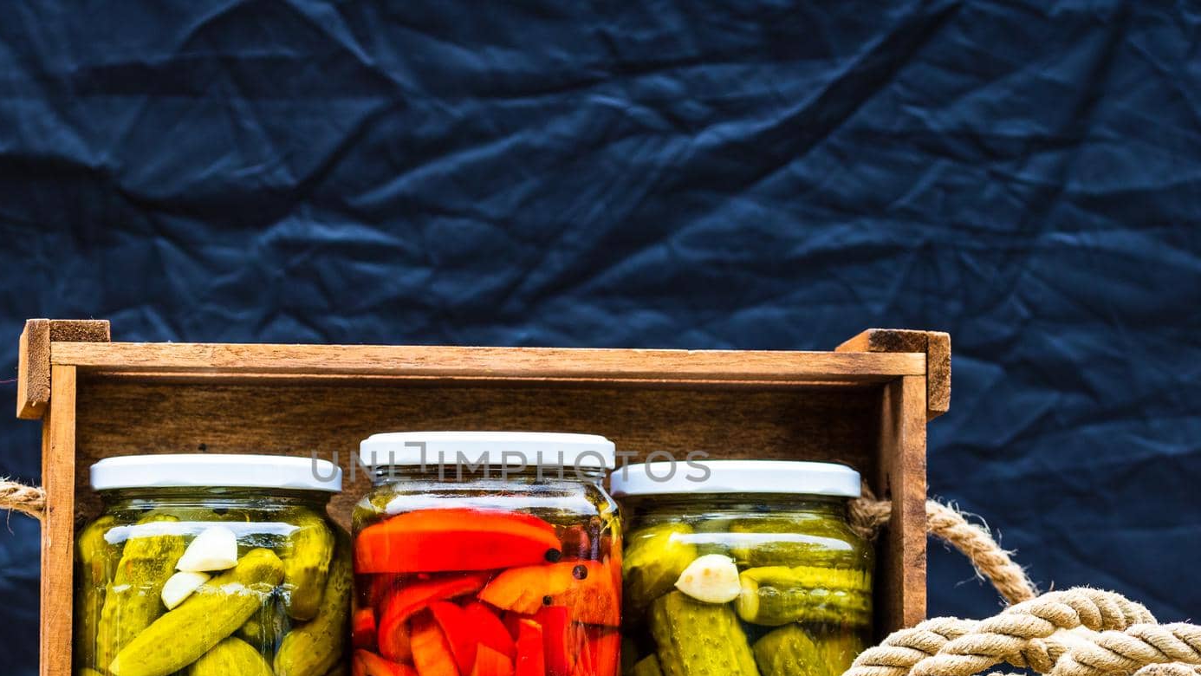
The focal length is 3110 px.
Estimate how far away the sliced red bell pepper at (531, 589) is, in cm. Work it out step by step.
Edges: (478, 594), (587, 579)
Physical span ≈ 3.6 cm
Span in the image = sqrt((587 - 478)^2 + (594 - 579)^2) = 110 px
Depth = focal length * physical span / span in the image = 3110 * 3.6 / 110 = 101.8 cm
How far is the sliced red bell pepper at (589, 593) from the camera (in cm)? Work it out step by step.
Edges: (551, 597), (620, 597)
Physical span ≈ 2.3 cm
Span in the image = 620 - 551 = 69 px
Depth = focal length * physical span / span in the image = 3110 * 2.3 / 69 = 103.7 cm
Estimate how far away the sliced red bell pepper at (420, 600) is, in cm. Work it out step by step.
Edges: (476, 574), (392, 659)
Physical span ≈ 3.9 cm
Span in the image = sqrt((476 - 392)^2 + (659 - 574)^2) = 120 px
Depth = focal length * physical span / span in the image = 3110 * 3.9 / 120 = 101.1 cm
